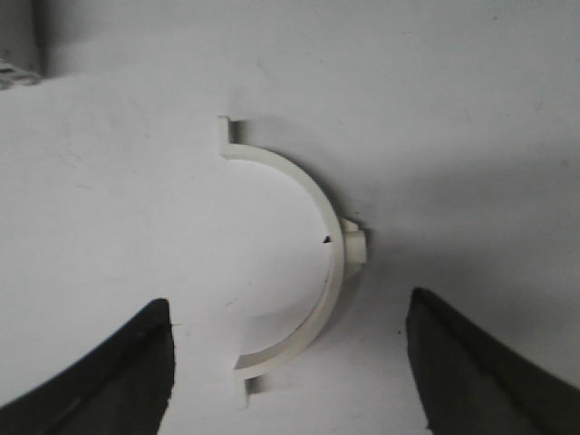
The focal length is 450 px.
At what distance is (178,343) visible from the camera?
0.817ft

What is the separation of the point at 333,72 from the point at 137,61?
0.112 metres

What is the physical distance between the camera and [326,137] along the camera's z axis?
9.91 inches

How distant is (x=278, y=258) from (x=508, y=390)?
0.603 feet

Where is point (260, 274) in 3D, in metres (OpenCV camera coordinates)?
(-0.015, 0.038, 0.250)

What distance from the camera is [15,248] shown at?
25.3 centimetres

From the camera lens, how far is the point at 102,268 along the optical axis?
0.252 m

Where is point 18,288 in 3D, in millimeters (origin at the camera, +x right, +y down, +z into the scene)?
(-150, 46, 252)

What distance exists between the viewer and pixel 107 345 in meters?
0.088

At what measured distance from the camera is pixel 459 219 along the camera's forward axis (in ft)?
0.816

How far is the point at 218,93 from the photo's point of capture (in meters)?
0.254

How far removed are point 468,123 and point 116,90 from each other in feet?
0.654

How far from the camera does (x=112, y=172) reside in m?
0.254

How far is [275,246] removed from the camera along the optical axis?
250 mm

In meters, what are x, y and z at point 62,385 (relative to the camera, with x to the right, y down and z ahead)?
(-0.038, 0.030, 0.076)

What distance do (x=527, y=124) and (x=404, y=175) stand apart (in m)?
0.074

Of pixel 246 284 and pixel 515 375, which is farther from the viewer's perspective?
pixel 246 284

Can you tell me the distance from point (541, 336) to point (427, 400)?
0.584 feet

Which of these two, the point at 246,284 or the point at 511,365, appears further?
the point at 246,284

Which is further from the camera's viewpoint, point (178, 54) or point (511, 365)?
point (178, 54)

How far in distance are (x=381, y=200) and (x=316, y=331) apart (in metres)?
0.080
